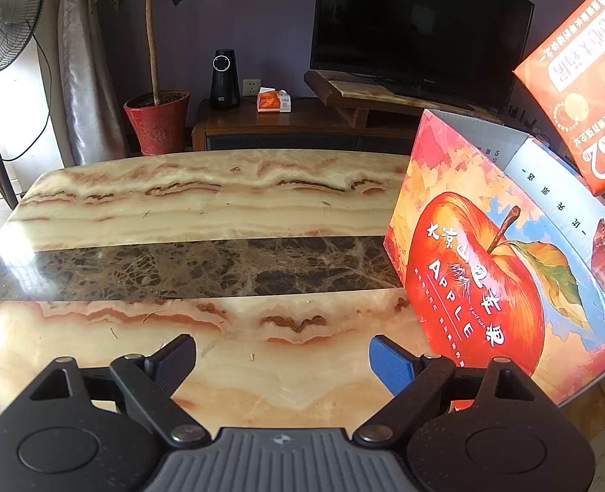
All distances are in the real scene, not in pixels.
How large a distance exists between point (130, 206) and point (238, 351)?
0.324 m

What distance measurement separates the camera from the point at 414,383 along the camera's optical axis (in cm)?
8.1

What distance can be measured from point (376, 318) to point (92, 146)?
1206 millimetres

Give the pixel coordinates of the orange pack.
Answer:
(581, 98)

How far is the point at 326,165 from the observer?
621mm

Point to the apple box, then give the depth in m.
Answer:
(479,279), 0.254 m

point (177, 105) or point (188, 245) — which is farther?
point (177, 105)

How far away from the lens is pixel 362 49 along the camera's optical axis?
42.35 inches

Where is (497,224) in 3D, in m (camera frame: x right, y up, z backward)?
(0.162, 0.020, -0.230)

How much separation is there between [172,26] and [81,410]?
4.997 ft

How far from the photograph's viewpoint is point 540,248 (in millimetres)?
183

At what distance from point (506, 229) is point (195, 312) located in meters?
0.322

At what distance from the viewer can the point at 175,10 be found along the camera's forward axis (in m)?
1.023

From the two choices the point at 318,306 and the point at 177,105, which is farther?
the point at 177,105

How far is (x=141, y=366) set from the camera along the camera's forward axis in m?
0.093

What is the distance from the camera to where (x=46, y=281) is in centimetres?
34.0

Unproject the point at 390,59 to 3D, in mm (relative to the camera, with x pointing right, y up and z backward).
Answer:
(369, 770, -1118)

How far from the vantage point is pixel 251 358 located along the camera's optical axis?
0.307m

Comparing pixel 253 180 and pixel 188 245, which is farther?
pixel 253 180
